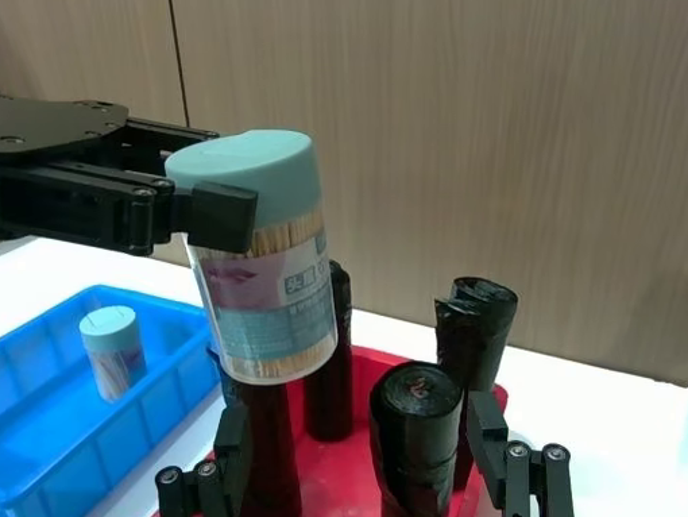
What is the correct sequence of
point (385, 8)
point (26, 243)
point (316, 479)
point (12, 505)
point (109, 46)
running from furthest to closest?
point (26, 243) → point (109, 46) → point (385, 8) → point (316, 479) → point (12, 505)

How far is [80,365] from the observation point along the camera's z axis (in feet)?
1.85

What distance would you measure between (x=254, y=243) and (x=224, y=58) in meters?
0.51

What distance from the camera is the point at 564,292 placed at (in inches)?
21.43

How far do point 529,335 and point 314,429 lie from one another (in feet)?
0.87

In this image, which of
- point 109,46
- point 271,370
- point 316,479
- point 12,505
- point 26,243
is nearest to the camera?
point 271,370

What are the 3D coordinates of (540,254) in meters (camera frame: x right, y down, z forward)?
(0.200, -0.004, 0.540)

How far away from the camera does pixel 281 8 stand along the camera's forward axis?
0.55 metres

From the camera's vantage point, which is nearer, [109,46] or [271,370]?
[271,370]

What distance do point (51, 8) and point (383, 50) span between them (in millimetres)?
477

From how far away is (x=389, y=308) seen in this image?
0.65m

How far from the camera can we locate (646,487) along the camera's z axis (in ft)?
1.38

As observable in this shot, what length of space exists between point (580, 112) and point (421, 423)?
341 millimetres

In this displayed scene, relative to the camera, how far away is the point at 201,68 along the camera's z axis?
630mm

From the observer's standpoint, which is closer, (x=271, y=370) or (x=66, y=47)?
(x=271, y=370)

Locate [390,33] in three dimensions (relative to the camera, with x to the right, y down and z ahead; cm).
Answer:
(4.6, -22.1, 51.4)

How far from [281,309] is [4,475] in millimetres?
402

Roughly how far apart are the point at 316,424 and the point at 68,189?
362mm

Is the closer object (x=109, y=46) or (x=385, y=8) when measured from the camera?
(x=385, y=8)

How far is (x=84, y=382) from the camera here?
1.790 feet

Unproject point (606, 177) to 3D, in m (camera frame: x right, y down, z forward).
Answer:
(0.241, -0.074, 0.482)

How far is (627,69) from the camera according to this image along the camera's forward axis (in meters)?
0.44

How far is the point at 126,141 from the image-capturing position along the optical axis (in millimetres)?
206
